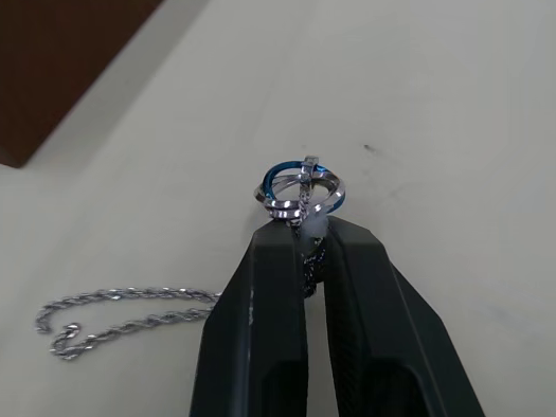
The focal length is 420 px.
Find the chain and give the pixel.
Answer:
[132,292]

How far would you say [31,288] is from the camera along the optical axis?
0.370ft

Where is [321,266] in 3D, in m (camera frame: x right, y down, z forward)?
(0.009, 0.013, 0.091)

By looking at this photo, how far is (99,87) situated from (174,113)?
0.120 ft

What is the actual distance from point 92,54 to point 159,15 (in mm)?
45

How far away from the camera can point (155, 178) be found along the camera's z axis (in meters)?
0.133

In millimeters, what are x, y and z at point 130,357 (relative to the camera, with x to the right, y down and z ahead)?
(-36, 36, 101)

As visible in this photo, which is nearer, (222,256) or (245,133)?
(222,256)

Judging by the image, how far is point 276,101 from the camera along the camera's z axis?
0.150m

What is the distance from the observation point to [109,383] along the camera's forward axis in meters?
0.098

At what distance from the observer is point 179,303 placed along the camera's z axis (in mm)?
108

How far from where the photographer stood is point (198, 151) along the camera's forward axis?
138 mm

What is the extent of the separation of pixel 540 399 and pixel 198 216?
0.095 metres

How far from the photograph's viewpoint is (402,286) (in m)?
0.073

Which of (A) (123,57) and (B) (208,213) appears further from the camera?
(A) (123,57)

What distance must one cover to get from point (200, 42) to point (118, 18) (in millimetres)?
34

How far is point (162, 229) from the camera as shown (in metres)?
0.121

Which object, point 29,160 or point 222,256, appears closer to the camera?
point 222,256
